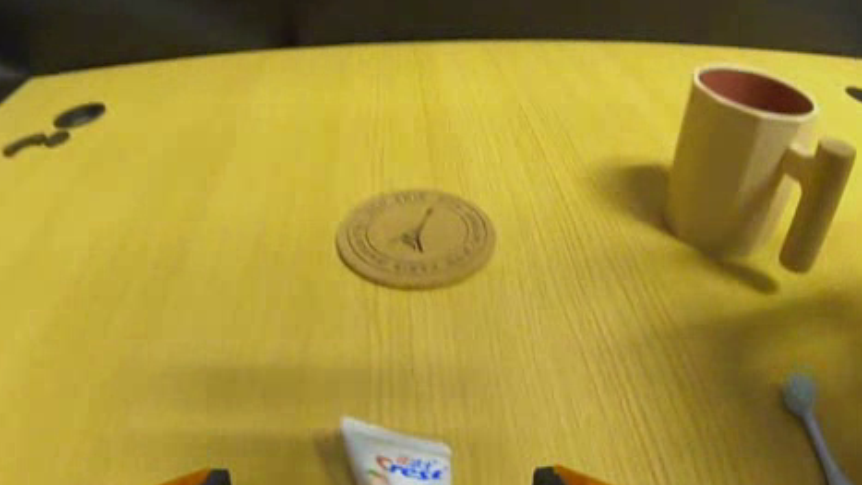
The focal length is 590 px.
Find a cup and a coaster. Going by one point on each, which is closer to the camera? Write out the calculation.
Cup: pixel (748, 157), depth: about 28.4 cm
Coaster: pixel (412, 240), depth: about 34.0 cm
Comparison: 28.4 < 34.0
Closer to the camera: cup
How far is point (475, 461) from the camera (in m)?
0.22
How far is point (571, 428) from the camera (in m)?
0.23
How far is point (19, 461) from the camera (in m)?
0.21
